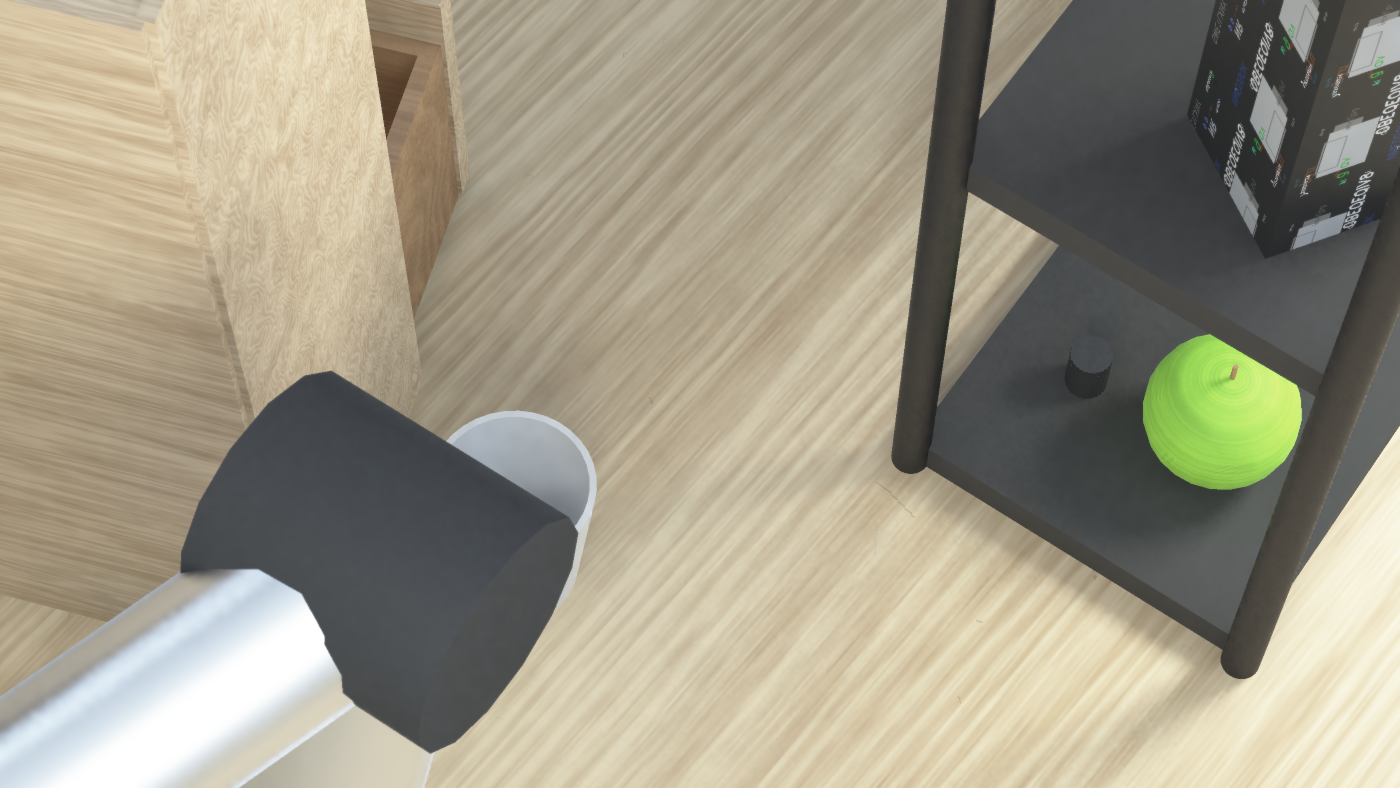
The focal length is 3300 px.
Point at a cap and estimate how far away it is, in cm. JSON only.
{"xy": [1088, 367], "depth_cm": 148.3}
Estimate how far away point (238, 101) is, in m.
1.120
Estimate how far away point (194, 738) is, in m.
1.026
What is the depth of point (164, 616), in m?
1.036
